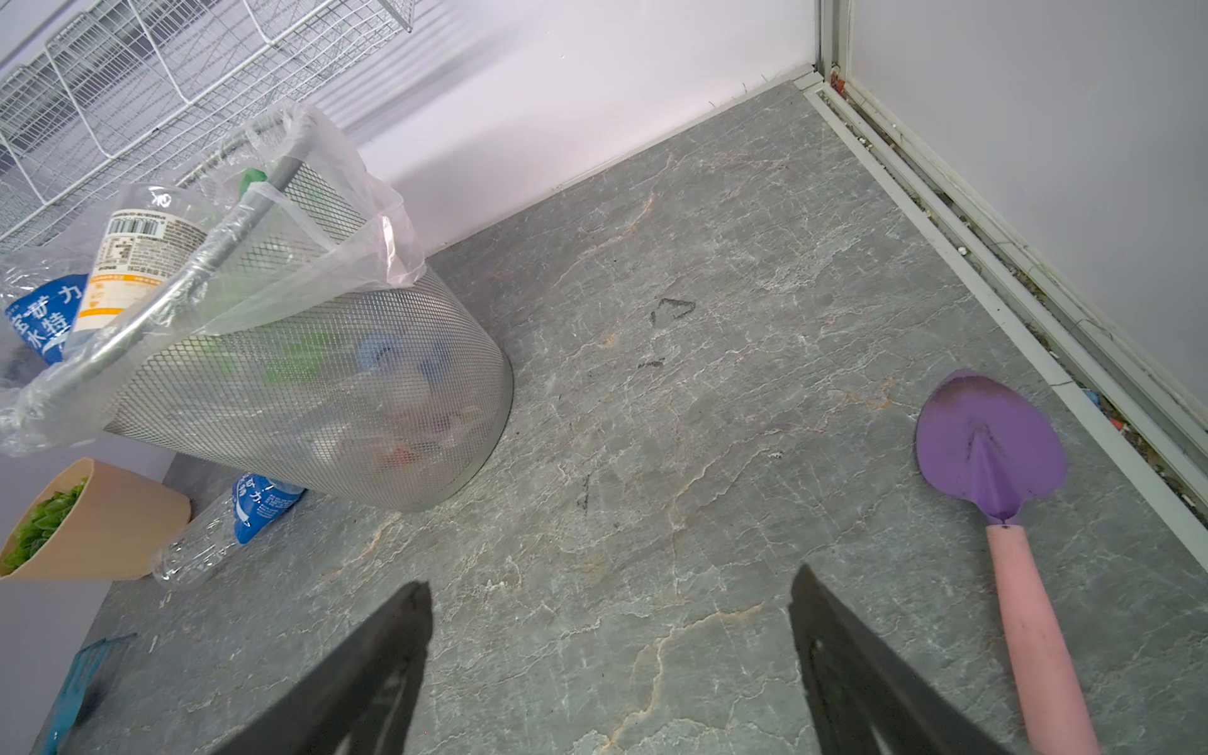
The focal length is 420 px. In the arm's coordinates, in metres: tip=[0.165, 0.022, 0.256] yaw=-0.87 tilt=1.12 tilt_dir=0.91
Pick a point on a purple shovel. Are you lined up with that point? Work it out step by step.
Purple shovel: at (988, 444)
Spot straight below the gripper: (752, 655)
Offset right in the image ≈ 0.166 m
Offset up in the image ≈ 0.099 m
Image right, in the arm's axes = (cos(yaw), sin(yaw)) = (cos(-0.87), sin(-0.87)) = (0.645, -0.764)
Image up, in the arm's axes = (-sin(yaw), cos(yaw)) = (0.764, 0.645)
Move = offset right · image right + offset up · image up = 0.166 · (0.645, -0.764) + 0.099 · (0.764, 0.645) = (0.183, -0.063) m
Goal = tip + move = (0.165, 0.022) + (0.183, -0.063) = (0.348, -0.041) m
Length of the move = √(0.183² + (-0.063)²) = 0.194 m
Lined up (within 0.02 m)? 0.194 ≥ 0.02, so no
